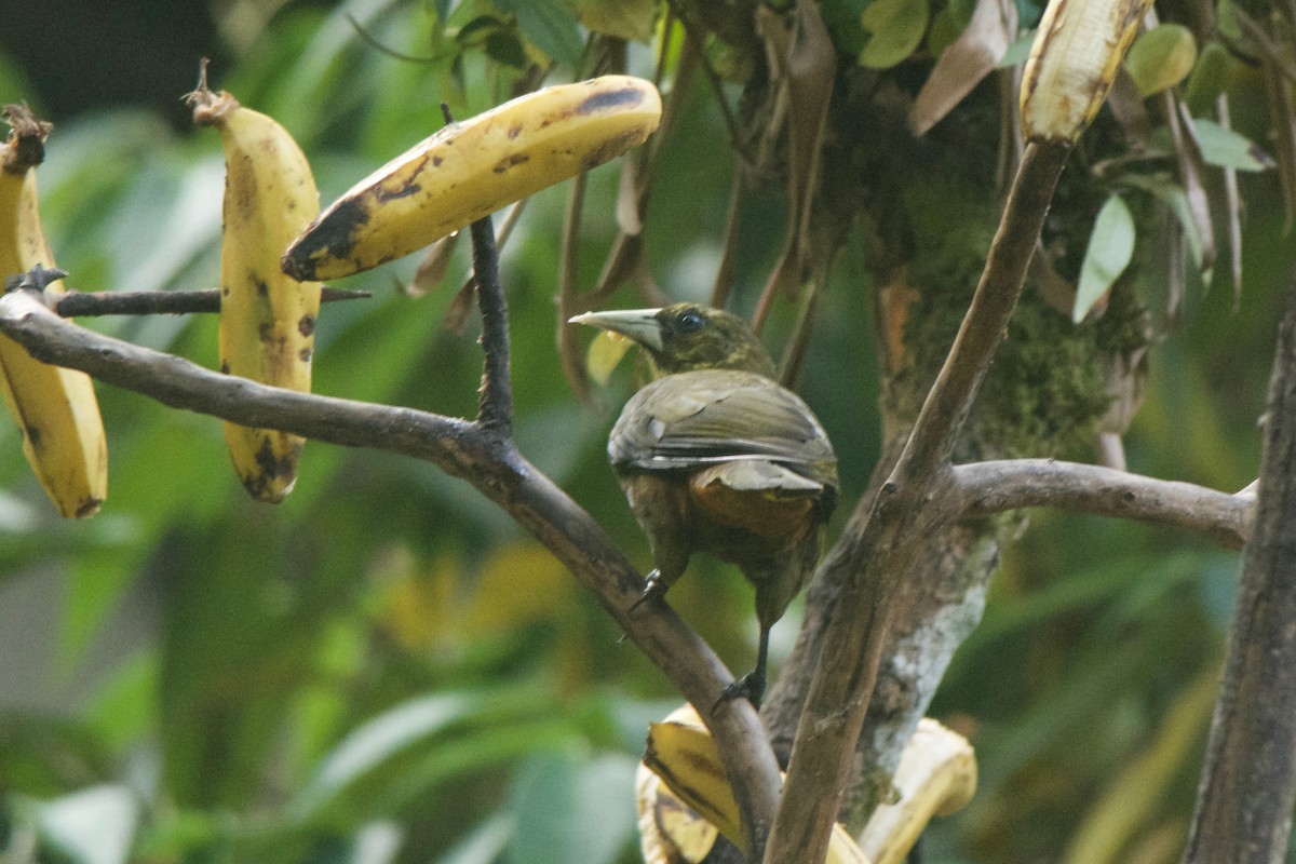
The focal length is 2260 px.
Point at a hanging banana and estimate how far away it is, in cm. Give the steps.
Location: (259, 280)
Endpoints: (247, 109), (274, 501)
Size in the image = √((274 − 247)² + (501 − 109)²) = 393 px
Real size ≈ 18.2 cm
Depth = focal length × real size / size in the image = 2260 × 18.2 / 393 = 104.7 cm
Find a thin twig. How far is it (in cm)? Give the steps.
Location: (158, 304)
Endpoints: (50, 304), (370, 296)
Size in the image = √((370 − 50)² + (304 − 296)²) = 320 px
Real size ≈ 14.4 cm
Depth = focal length × real size / size in the image = 2260 × 14.4 / 320 = 101.7 cm
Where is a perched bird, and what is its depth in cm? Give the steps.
Location: (719, 459)
Endpoints: (669, 307), (758, 703)
Size in the image = √((758 − 669)² + (703 − 307)²) = 406 px
Real size ≈ 21.1 cm
Depth = focal length × real size / size in the image = 2260 × 21.1 / 406 = 117.5 cm
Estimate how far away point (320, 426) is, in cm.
97.3
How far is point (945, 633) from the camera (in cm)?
122.6
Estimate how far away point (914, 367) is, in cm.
128.9
